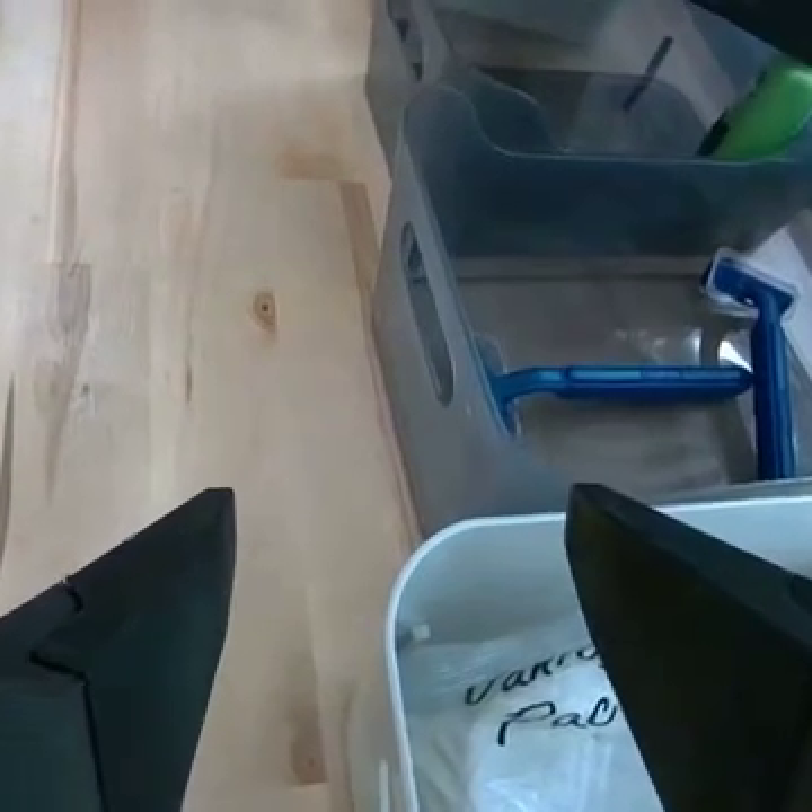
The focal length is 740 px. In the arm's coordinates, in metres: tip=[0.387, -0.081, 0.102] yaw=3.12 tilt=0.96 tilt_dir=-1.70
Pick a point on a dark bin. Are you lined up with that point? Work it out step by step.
Dark bin: at (770, 102)
Where the gripper would land if lowered straight down: (377, 606)
Error right in the image ~ 0.158 m
Error up in the image ~ 0.204 m
Image right, in the arm's axes = (cos(yaw), sin(yaw)) = (cos(3.12), sin(3.12)) = (-1.000, 0.022)
Image up, in the arm's axes = (-sin(yaw), cos(yaw)) = (-0.022, -1.000)
Move = error right * image right + error up * image up = 0.158 * (-1.000, 0.022) + 0.204 * (-0.022, -1.000) = (-0.162, -0.201) m
New position = tip + move = (0.387, -0.081) + (-0.162, -0.201) = (0.225, -0.282) m
Length of the move = sqrt((-0.162)**2 + (-0.201)**2) = 0.258 m
Lined up (within 0.02 m)? 0.258 >= 0.02, so no
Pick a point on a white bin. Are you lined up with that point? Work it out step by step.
White bin: at (510, 592)
Where the gripper would land if lowered straight down: (377, 606)
Error right in the image ~ 0.036 m
Error up in the image ~ 0.013 m
Image right, in the arm's axes = (cos(yaw), sin(yaw)) = (cos(3.12), sin(3.12)) = (-1.000, 0.022)
Image up, in the arm's axes = (-sin(yaw), cos(yaw)) = (-0.022, -1.000)
Move = error right * image right + error up * image up = 0.036 * (-1.000, 0.022) + 0.013 * (-0.022, -1.000) = (-0.036, -0.012) m
New position = tip + move = (0.387, -0.081) + (-0.036, -0.012) = (0.351, -0.093) m
Length of the move = sqrt((-0.036)**2 + (-0.012)**2) = 0.038 m
Lined up (within 0.02 m)? 0.038 >= 0.02, so no
